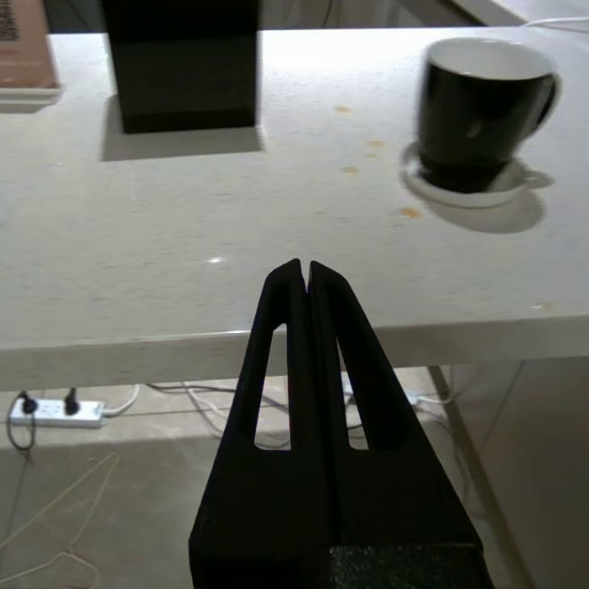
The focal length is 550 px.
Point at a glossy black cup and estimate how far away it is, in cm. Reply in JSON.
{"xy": [490, 89], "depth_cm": 37.4}
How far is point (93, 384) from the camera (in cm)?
34.3
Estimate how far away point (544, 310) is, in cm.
34.5
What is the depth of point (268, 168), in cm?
48.2
